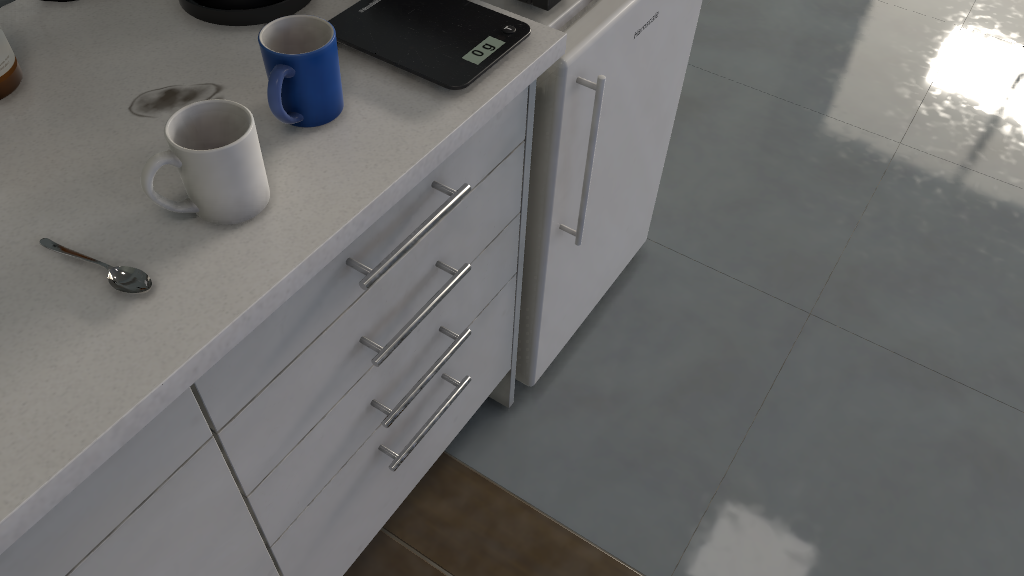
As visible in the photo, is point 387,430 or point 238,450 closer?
point 238,450

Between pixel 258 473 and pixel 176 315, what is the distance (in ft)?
0.993

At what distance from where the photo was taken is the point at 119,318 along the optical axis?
0.708m

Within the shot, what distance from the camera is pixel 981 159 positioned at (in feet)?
7.718

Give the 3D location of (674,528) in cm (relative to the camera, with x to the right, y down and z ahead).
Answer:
(31.7, 47.0, 156.3)

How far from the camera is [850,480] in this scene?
64.80 inches

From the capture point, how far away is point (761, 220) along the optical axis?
2.146m

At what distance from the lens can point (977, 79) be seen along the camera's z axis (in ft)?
8.617

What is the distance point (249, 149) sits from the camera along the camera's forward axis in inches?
29.22

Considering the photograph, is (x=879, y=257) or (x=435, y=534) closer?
(x=435, y=534)

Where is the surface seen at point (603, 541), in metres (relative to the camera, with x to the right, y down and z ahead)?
(0.176, 0.488, 1.540)

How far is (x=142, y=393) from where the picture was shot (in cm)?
65.8

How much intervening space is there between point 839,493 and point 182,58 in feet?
4.694

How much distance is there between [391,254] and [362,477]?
17.96 inches

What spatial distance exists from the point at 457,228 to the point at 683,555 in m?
0.829

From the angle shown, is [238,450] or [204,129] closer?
[204,129]

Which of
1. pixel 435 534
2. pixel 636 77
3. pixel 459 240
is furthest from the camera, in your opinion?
pixel 435 534

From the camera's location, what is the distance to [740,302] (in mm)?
1952

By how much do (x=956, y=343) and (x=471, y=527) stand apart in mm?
1227

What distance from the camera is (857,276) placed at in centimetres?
202.4

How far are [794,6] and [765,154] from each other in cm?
88.7

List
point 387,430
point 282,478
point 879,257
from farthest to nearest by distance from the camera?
point 879,257, point 387,430, point 282,478

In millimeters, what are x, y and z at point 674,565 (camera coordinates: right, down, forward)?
(307, 525, 1514)
